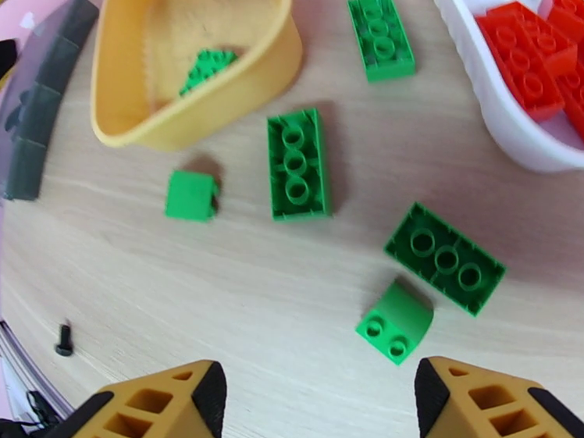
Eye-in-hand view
Which side of the small green brick @ [399, 320], left or right in the camera view, faces away from the screw @ [63, 348]?

Right.

If both were the same real size, which would look bigger in the photo: the screw @ [63, 348] or the small green brick @ [399, 320]?

The small green brick.

Sliding the screw @ [63, 348] straight sideways in the image until it meets the long green lego @ [379, 32], which direction would it travel: left or right?

Right.

Does a leftward nudge carry the small green brick @ [399, 320] toward the centre or away from the centre of the image?

Toward the centre.

Were both items moved onto the same ray from the camera without changing their distances, which would be the occluder, the screw @ [63, 348] or the small green brick @ [399, 320]?

The small green brick.

